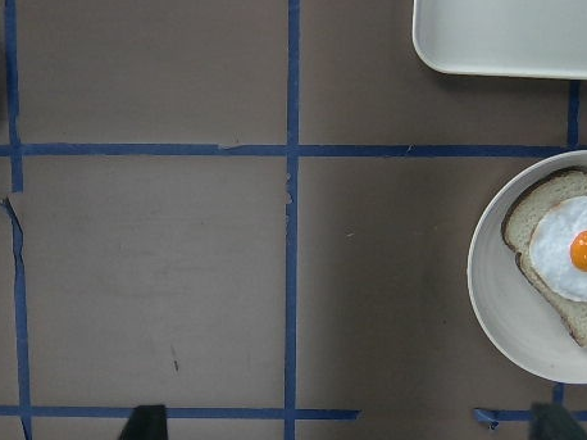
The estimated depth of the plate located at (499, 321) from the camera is 20 inches.
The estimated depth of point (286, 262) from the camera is 21 inches.
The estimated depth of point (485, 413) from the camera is 21 inches.
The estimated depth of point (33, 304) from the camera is 21 inches.
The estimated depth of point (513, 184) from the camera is 19 inches.
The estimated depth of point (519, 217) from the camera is 20 inches.
